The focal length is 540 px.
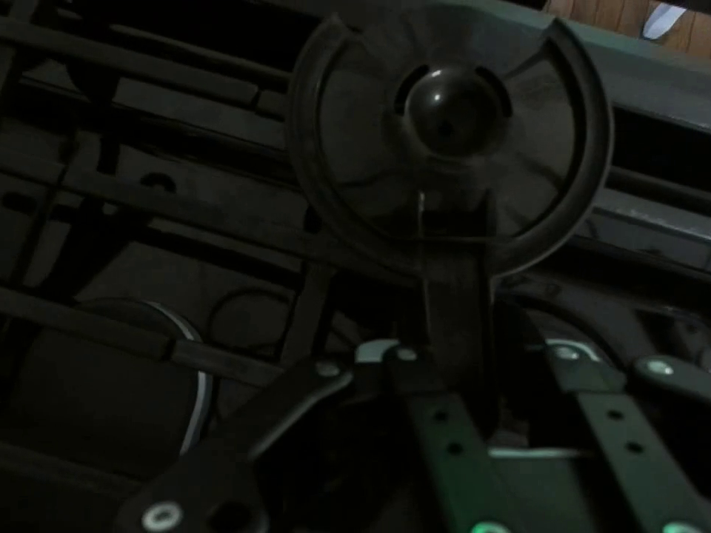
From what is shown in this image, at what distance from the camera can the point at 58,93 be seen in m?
0.266

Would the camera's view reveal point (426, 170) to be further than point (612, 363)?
No

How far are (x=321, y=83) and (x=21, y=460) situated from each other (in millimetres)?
164

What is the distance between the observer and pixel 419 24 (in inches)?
6.49

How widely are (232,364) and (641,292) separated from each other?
0.199m

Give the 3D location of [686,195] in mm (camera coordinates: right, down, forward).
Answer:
(154, -33, 253)

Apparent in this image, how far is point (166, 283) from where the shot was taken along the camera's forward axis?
0.838ft

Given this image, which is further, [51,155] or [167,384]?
[51,155]

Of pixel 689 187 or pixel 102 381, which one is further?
pixel 689 187

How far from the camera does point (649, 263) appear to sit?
0.862 ft

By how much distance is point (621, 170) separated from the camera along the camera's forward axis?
256 mm

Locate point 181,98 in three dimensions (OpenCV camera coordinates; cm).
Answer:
(-8.5, -8.2, 26.6)

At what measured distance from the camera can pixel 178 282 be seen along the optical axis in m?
0.256

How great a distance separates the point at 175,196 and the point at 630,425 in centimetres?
17.3

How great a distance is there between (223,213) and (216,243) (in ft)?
0.176

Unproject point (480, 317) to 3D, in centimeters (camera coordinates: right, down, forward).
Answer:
(3.7, 1.5, 16.0)

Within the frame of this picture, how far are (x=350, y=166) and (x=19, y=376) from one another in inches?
6.80

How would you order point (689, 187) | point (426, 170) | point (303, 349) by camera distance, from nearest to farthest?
1. point (426, 170)
2. point (303, 349)
3. point (689, 187)

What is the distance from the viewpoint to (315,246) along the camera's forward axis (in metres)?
0.204

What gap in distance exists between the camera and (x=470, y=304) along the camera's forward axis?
0.526 ft

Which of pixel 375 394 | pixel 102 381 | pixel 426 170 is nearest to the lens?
pixel 375 394

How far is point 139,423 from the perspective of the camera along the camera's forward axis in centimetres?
22.9

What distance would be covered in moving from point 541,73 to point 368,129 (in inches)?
2.30
